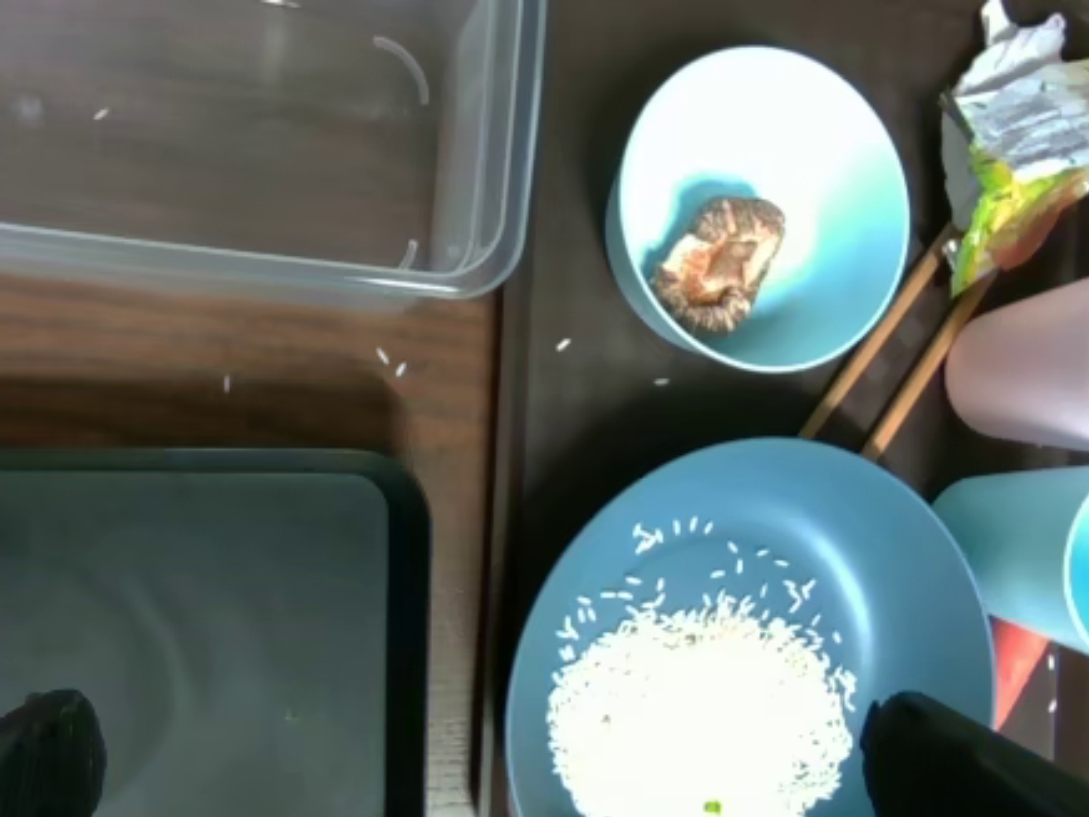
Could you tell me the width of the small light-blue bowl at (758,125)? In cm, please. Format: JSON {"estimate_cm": 11.4}
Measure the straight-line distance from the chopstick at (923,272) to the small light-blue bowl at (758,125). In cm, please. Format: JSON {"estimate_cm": 10.6}
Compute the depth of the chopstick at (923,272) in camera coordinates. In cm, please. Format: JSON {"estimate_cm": 36.1}
